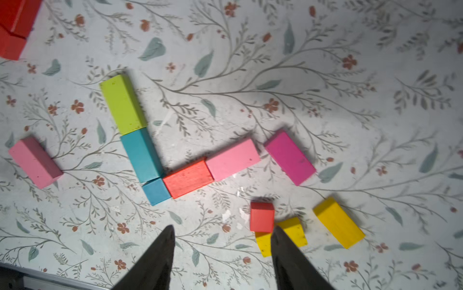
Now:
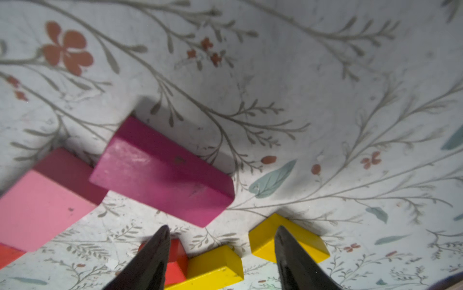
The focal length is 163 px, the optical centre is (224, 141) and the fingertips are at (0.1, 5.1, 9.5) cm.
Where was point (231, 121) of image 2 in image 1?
[316, 137]
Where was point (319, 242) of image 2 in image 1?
[358, 232]
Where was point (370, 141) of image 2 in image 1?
[379, 158]
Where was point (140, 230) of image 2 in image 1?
[255, 191]
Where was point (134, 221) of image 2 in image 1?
[255, 183]
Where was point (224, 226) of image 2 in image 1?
[299, 199]
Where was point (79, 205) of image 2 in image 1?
[254, 158]
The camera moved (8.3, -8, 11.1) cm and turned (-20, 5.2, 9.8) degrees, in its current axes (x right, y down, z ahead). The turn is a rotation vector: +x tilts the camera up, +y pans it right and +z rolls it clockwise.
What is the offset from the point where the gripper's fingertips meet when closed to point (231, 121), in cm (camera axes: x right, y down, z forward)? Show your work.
Same point in image 1: (316, 137)
Lens distortion: small
With the camera's turn undone = (316, 137) rotated by (20, -5.2, -9.8) degrees = (297, 63)
Disparity in x = 297 - 231 = 66 px
Pixels from centre = 297 - 224 = 73 px
Depth = (focal length · move right - pixels from centre · move ahead) / disparity = (163 · 8.3 - 73 · 11.1) / 66 = (1352.9 - 810.3) / 66 = 542.6 / 66 = 8.2 cm
Right of the camera = (x - centre x) · depth / focal length = (231 - 224) · 8.2 / 163 = 0.4 cm
Down from the camera = (y - centre y) · depth / focal length = (121 - 141) · 8.2 / 163 = -1.0 cm
Offset = (right, down, depth) - fingertips = (0.4, -1.0, 8.2) - (0.1, 5.1, 9.5) = (0.3, -6.1, -1.3) cm
Between the fingers? no
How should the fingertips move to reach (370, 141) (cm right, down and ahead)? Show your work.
Same point in image 1: (379, 158)
Lens distortion: small
With the camera's turn undone = (379, 158) rotated by (20, -5.2, -9.8) degrees = (356, 76)
Disparity in y = 76 - 141 = -65 px
Pixels from centre = 76 - 141 = -65 px
Depth = (focal length · move down - pixels from centre · move ahead) / disparity = (163 · (-8) - (-65) · 11.1) / (-65) = (-1304 - (-721.5)) / (-65) = -582.5 / (-65) = 9.0 cm
Right of the camera = (x - centre x) · depth / focal length = (370 - 224) · 9.0 / 163 = 8.1 cm
Down from the camera = (y - centre y) · depth / focal length = (141 - 141) · 9.0 / 163 = 0.0 cm
Offset = (right, down, depth) - fingertips = (8.1, 0.0, 9.0) - (0.1, 5.1, 9.5) = (8.0, -5.1, -0.5) cm
Between the fingers? no
